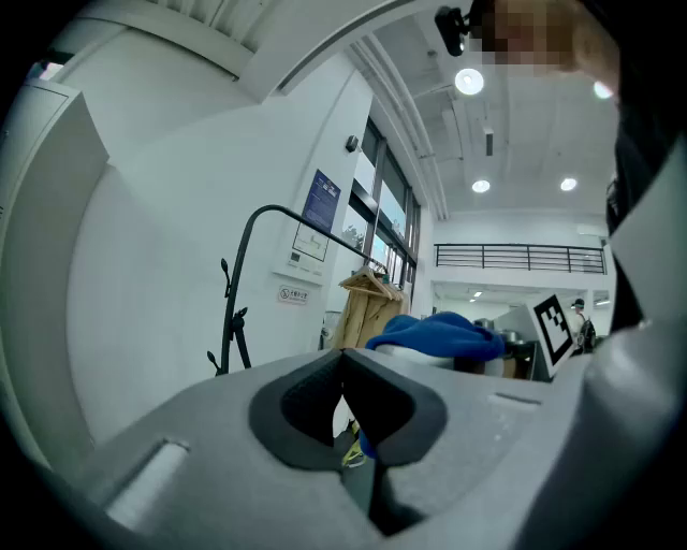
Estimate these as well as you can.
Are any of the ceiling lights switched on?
Yes, they are
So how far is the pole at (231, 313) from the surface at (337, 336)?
About 0.94 metres.
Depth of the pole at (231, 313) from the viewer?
About 0.43 metres.
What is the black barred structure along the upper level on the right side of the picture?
A railing
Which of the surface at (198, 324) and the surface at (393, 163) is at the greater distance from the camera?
The surface at (393, 163).
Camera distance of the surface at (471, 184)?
About 3.72 metres.
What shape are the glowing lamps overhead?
Round
